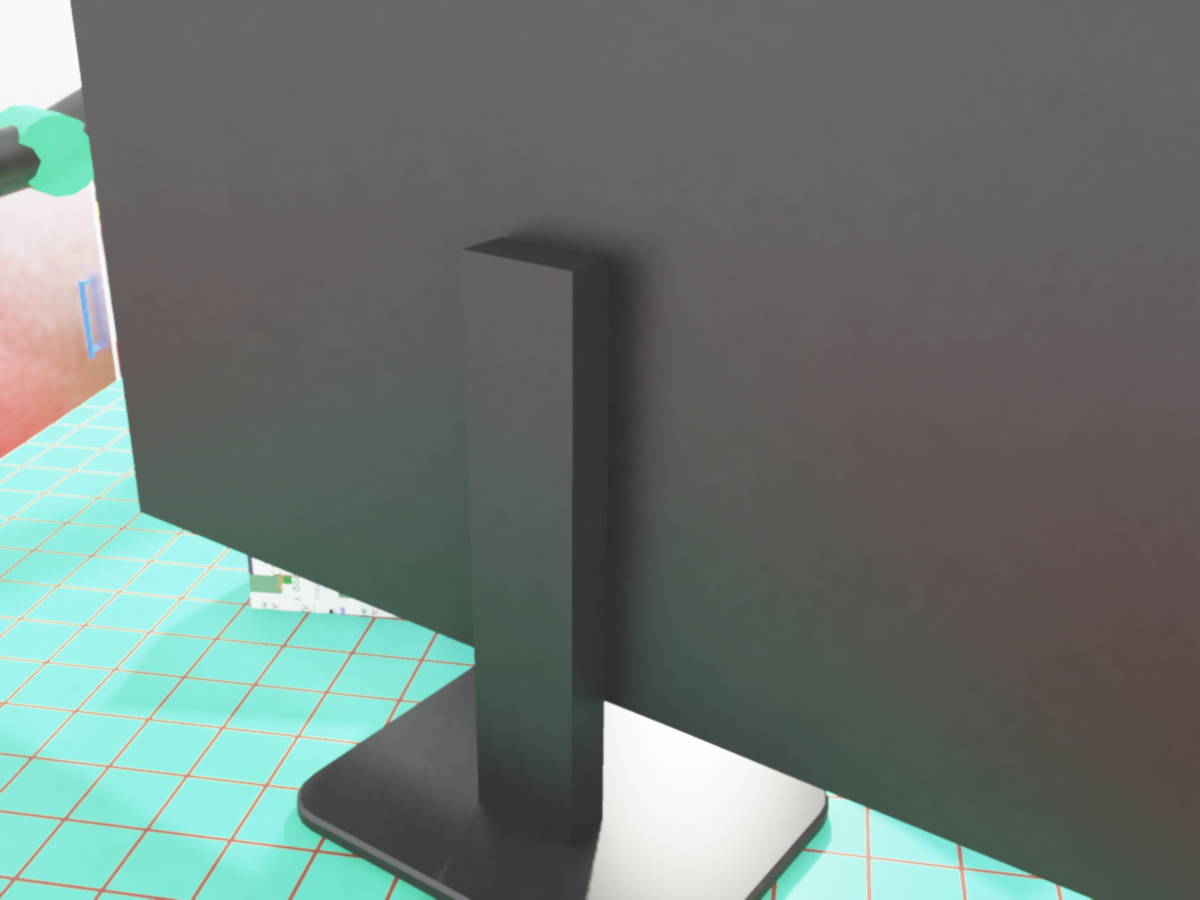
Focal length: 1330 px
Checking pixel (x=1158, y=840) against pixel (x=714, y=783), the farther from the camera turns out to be pixel (x=714, y=783).
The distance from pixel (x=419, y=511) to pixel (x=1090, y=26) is 14.5 inches.
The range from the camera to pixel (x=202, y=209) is 25.9 inches.
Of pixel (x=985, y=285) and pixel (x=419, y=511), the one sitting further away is pixel (x=419, y=511).
